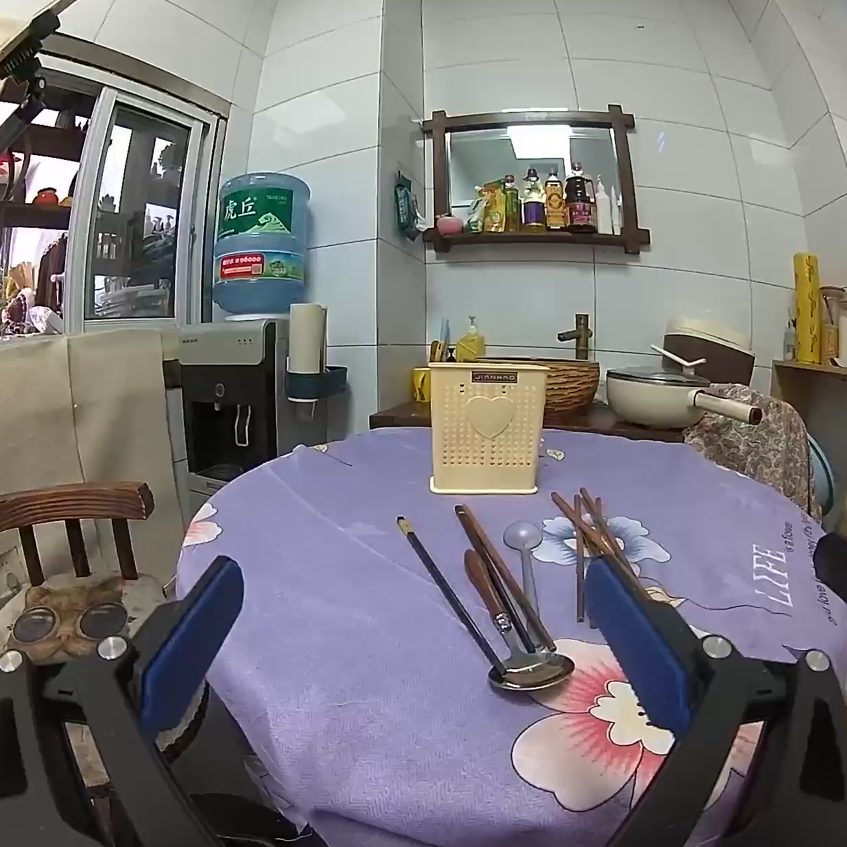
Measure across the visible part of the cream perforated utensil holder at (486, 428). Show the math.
Real size ≈ 13.2 cm
Opposite edges: (432, 428), (542, 427)
Size in pixels = √((542 - 432)² + (428 - 427)²) = 110 px
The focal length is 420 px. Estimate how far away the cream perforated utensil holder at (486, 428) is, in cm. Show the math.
Depth = focal length · real size / size in pixels = 420 · 13.2 / 110 = 50.4 cm
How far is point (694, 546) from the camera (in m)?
0.322
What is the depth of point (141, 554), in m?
0.939
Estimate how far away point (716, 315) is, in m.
1.114
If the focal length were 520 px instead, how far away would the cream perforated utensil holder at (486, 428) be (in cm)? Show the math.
Depth = focal length · real size / size in pixels = 520 · 13.2 / 110 = 62.4 cm
